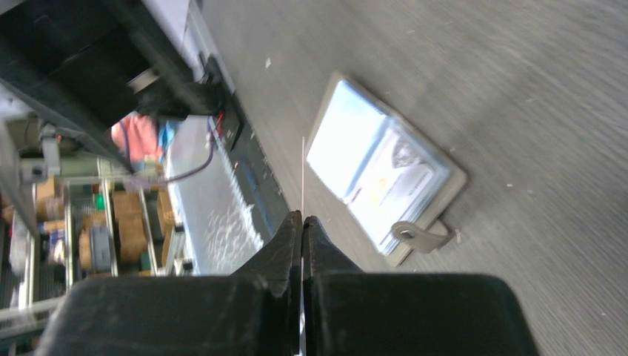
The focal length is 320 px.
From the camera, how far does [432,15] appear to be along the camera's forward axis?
23.4 centimetres

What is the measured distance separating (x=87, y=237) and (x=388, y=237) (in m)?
4.144

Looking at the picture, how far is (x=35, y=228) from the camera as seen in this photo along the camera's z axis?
3.077ft

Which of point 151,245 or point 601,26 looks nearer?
point 601,26

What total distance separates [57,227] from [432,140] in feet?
14.779

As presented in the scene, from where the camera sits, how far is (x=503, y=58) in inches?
7.71

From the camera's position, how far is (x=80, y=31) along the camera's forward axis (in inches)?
8.01

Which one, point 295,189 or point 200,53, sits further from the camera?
point 200,53

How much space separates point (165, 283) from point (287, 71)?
1.313ft

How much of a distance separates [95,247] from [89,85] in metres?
3.994

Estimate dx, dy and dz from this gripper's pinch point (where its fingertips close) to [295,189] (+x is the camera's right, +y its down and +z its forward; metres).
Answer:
(-0.016, -0.009, 0.259)

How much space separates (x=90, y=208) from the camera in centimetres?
388.8

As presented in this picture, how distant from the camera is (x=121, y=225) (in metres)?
3.716

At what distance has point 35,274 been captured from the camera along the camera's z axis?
3.261m

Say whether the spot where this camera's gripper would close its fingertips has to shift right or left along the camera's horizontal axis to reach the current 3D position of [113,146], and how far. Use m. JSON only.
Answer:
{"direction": "left", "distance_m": 0.114}

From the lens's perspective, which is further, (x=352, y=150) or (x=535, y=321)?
(x=352, y=150)

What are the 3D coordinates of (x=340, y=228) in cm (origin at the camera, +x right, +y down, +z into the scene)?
(3.2, 4.8, 33.7)

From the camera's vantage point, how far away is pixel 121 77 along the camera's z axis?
229 mm

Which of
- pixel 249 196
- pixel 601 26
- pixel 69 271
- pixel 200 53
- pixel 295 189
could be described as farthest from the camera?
pixel 69 271

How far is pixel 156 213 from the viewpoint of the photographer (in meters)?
4.076

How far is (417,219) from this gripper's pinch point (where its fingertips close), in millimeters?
132

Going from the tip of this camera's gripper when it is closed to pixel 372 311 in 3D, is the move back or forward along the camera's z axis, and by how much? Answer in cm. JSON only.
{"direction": "back", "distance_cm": 11.7}

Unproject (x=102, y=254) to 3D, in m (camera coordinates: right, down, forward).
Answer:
(-2.263, 0.784, 3.460)

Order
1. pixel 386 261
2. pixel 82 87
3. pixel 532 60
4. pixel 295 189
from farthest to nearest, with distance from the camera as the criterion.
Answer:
pixel 295 189 > pixel 386 261 > pixel 82 87 > pixel 532 60

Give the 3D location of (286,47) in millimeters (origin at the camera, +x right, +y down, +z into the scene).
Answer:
(-29, -170, 403)

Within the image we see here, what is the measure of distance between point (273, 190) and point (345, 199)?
0.167m

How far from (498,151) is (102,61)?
27.0 cm
